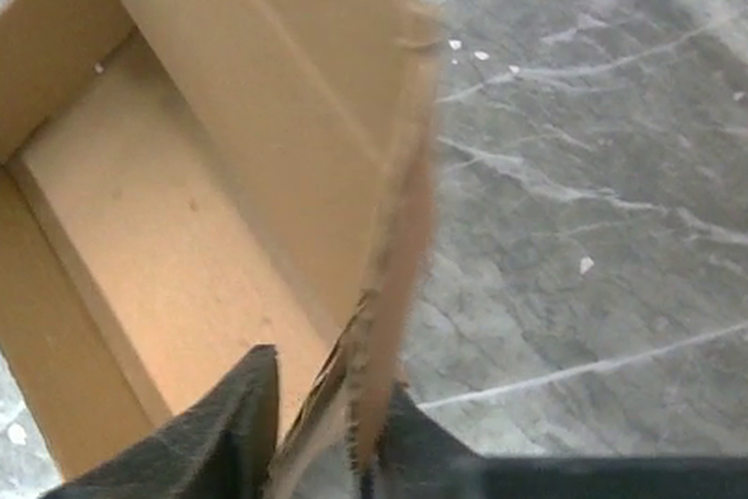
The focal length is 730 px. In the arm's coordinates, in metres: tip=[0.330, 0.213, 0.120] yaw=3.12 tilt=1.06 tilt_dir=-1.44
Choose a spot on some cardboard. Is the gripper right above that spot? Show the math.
Cardboard: pixel (170, 164)
Where the gripper would land: (414, 374)
Offset right in the image ≈ -0.091 m
Offset up in the image ≈ 0.078 m
Image right, in the arm's axes = (cos(yaw), sin(yaw)) = (cos(3.12), sin(3.12)) = (-1.000, 0.022)
Image up, in the arm's axes = (-sin(yaw), cos(yaw)) = (-0.022, -1.000)
Move = offset right * image right + offset up * image up = -0.091 * (-1.000, 0.022) + 0.078 * (-0.022, -1.000) = (0.089, -0.080) m
Target = tip + move = (0.330, 0.213) + (0.089, -0.080) = (0.419, 0.133) m
Length of the move = sqrt(0.089^2 + (-0.080)^2) = 0.120 m
Lined up (within 0.02 m)? 0.120 >= 0.02, so no
